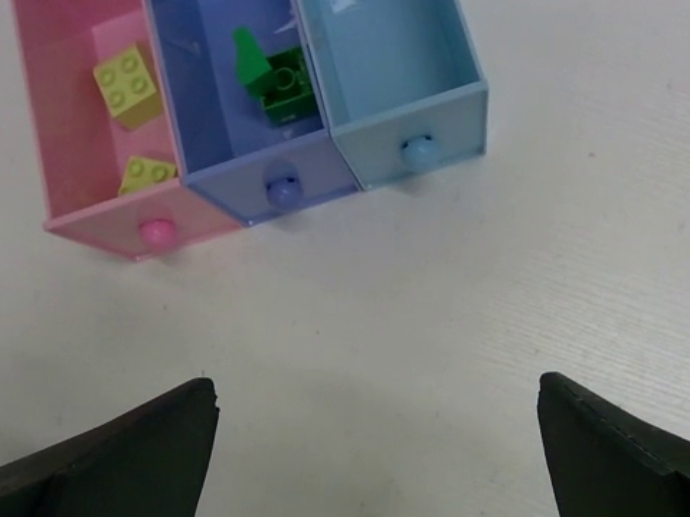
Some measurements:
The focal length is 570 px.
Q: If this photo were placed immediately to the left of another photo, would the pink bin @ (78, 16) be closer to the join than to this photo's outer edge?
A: No.
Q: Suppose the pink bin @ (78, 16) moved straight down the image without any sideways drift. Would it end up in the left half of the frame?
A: Yes.
